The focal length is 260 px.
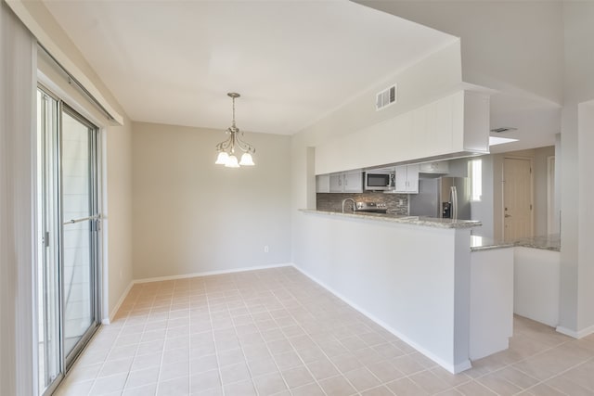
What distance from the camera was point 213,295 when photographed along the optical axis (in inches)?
148

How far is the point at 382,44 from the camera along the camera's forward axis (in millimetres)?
2096

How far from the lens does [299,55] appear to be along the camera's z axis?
7.38ft

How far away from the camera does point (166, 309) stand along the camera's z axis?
10.8 feet

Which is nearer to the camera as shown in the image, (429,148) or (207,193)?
(429,148)

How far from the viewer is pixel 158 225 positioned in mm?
4418

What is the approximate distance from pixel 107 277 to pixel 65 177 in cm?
128

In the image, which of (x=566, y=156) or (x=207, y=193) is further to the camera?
(x=207, y=193)

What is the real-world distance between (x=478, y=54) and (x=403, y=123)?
794 mm

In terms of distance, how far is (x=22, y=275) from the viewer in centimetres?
133

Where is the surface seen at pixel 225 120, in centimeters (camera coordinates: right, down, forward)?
(-115, -127, 423)

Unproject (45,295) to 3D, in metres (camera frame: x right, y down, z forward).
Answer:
(-1.81, 0.70, 1.86)

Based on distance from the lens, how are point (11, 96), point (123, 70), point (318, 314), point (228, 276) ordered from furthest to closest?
point (228, 276)
point (318, 314)
point (123, 70)
point (11, 96)

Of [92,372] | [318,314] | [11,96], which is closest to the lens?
[11,96]

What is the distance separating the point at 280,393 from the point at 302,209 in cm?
307

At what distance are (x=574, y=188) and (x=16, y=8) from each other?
4404 mm

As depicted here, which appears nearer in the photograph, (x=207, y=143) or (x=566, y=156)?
(x=566, y=156)

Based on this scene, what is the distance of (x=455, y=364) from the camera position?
2094 millimetres

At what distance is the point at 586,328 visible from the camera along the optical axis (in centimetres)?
265

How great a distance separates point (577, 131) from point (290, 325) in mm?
3537

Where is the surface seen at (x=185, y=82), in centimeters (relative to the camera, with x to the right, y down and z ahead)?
(-121, -125, 280)

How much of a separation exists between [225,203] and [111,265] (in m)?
2.07

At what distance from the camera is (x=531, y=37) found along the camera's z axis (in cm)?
244
